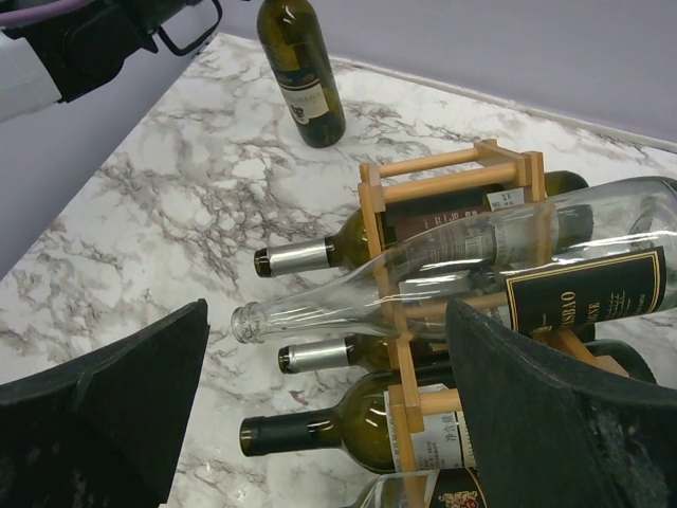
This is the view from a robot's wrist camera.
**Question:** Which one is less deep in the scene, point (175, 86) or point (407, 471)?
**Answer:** point (407, 471)

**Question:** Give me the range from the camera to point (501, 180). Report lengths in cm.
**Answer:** about 29.9 centimetres

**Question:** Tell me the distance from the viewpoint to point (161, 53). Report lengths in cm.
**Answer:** about 77.9 centimetres

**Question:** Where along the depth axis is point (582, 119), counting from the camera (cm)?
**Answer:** about 57.6 centimetres

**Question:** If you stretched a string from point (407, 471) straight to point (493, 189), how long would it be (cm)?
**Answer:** about 21.5 centimetres

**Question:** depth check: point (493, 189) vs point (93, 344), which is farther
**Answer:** point (93, 344)

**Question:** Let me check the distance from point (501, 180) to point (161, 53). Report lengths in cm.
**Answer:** about 74.2 centimetres

